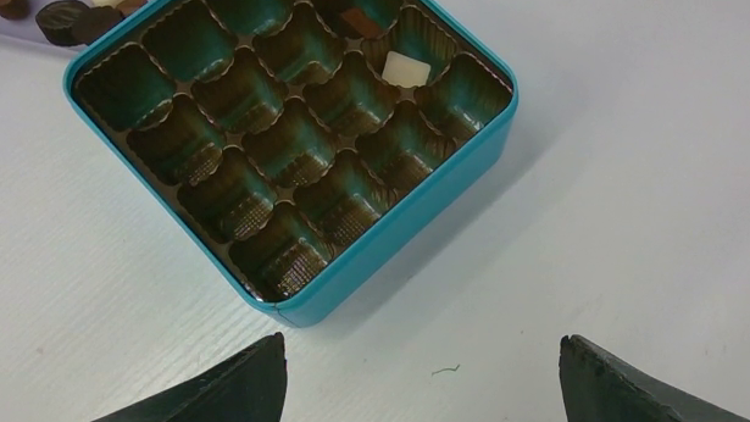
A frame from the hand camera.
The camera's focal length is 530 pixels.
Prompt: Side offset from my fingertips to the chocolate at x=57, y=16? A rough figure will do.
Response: 23 centimeters left

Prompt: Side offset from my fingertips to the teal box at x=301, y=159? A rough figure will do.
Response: 7 centimeters left

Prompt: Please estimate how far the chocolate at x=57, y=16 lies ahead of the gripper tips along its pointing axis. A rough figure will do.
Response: 26 centimeters

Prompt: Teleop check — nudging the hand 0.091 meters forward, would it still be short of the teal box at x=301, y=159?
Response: yes

